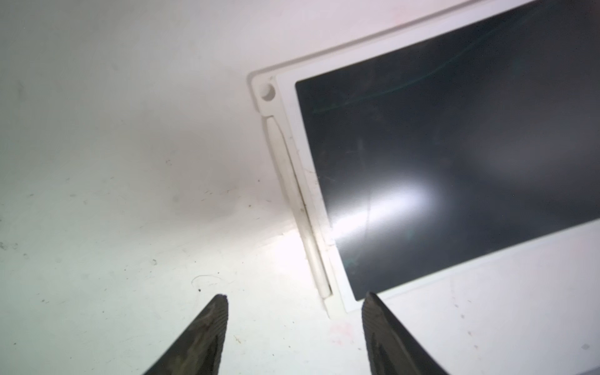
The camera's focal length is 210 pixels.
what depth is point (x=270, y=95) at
0.117 meters
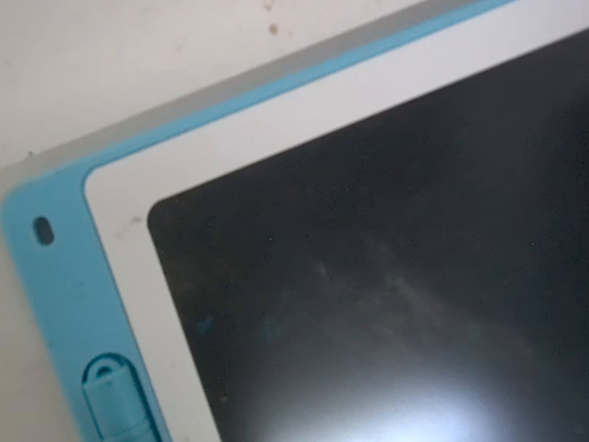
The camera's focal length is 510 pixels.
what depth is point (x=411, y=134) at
0.099 meters
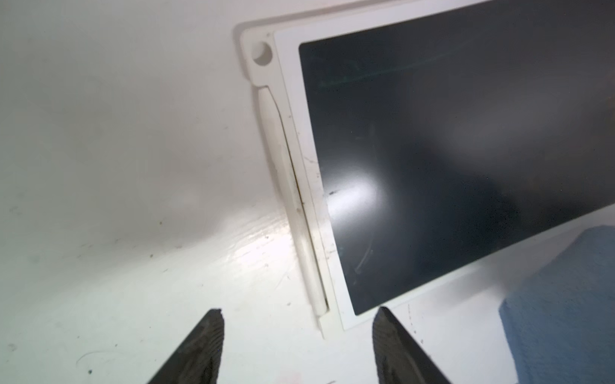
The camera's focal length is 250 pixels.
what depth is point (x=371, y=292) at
0.158 meters
